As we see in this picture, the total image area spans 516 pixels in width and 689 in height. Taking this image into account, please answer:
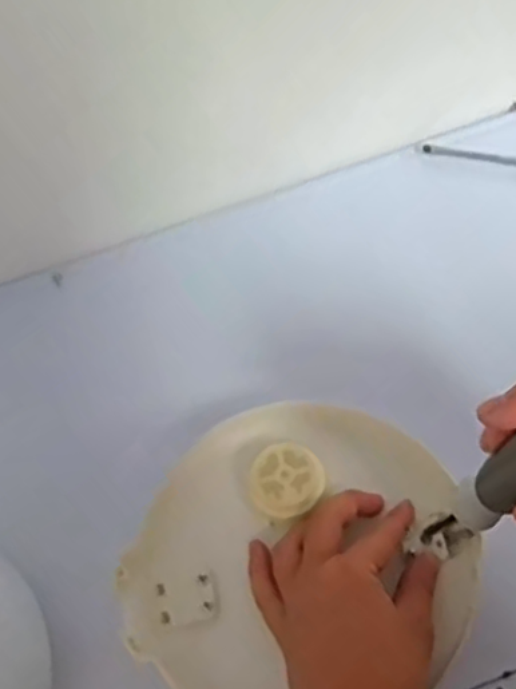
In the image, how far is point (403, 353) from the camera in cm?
60.3

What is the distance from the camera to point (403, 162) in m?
0.67

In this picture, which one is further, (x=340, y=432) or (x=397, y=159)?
(x=397, y=159)

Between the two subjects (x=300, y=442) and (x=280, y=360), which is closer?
(x=300, y=442)

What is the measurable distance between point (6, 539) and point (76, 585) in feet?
0.18

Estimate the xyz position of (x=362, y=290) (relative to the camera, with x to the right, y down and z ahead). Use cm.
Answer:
(7.7, -3.8, 61.5)

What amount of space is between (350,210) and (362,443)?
0.19 metres

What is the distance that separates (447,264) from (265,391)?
0.538ft

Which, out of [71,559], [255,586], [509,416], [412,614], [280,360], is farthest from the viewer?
[280,360]

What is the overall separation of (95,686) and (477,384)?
0.33 metres

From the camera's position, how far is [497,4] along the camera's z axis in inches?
28.82

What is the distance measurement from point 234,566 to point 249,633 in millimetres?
43

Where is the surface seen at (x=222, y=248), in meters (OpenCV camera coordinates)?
(-0.026, -0.070, 0.642)

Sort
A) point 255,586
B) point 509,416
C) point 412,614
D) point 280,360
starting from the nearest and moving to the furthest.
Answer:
point 509,416, point 412,614, point 255,586, point 280,360

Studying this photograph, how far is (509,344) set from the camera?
0.60 meters

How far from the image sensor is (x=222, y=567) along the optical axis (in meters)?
0.52

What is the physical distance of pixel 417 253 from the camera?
62.2 cm

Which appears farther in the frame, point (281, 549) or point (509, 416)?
point (281, 549)

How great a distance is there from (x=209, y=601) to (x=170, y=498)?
0.241 feet

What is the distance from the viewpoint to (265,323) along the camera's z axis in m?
0.62

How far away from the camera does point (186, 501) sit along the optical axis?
53.8cm

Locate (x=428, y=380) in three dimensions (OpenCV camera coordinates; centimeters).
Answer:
(12.3, 2.6, 59.8)

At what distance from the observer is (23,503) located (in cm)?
56.9
